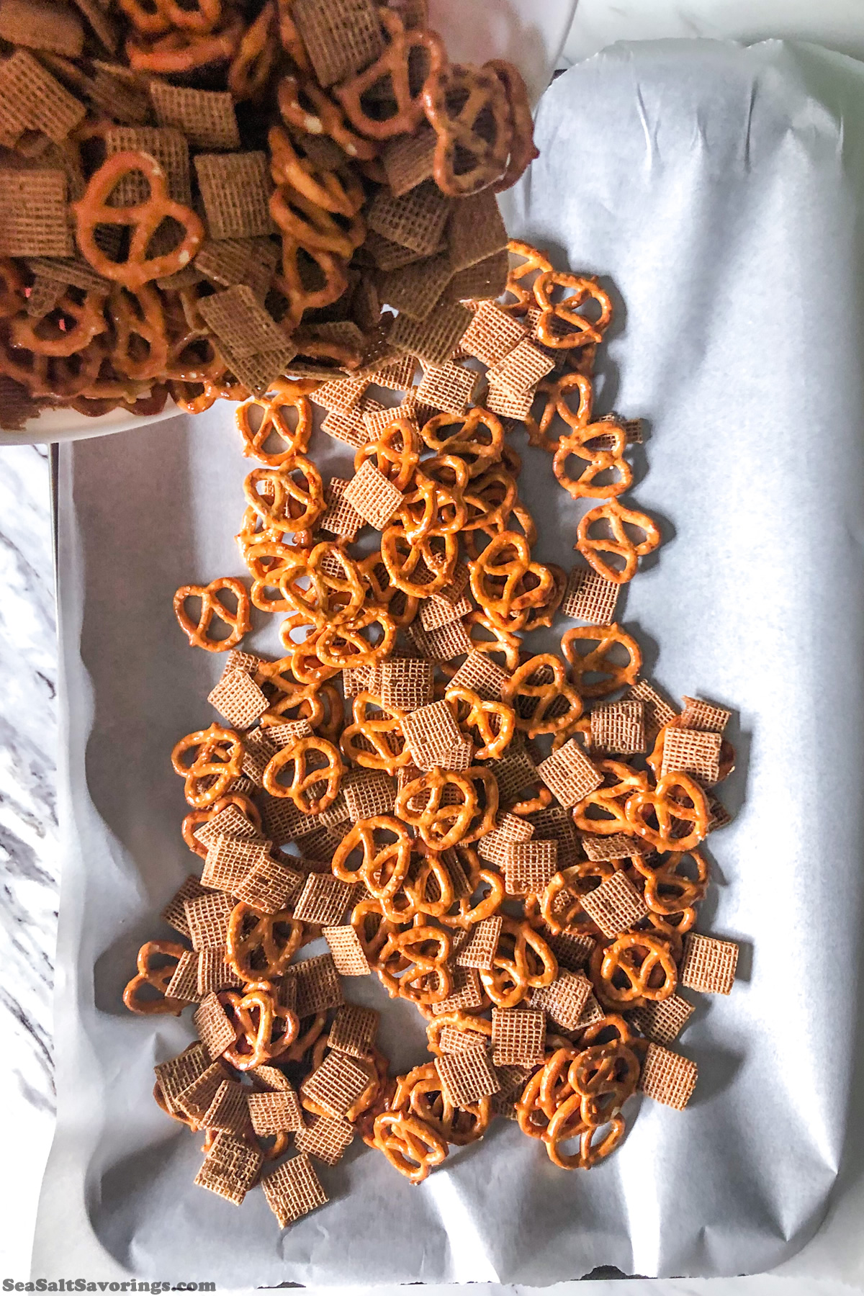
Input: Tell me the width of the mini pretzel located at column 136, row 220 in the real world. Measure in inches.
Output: Best guess: 1.4 inches.
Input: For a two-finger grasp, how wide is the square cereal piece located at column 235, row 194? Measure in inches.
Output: Looks like 1.0 inches.
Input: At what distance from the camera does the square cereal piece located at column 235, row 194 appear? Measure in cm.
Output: 35.6 centimetres or so.
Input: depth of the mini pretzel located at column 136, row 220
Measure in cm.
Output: It's about 34.9 centimetres away.
